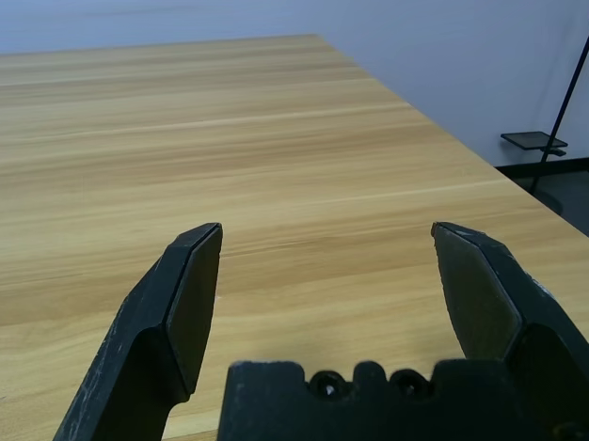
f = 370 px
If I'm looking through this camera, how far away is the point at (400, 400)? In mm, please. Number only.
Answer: 57
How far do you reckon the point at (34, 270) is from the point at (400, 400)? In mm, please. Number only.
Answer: 265
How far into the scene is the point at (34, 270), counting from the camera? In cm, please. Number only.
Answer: 24.2
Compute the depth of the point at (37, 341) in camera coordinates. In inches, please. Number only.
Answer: 7.7
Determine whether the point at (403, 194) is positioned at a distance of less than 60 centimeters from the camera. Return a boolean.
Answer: true
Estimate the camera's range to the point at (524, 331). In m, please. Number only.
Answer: 0.078
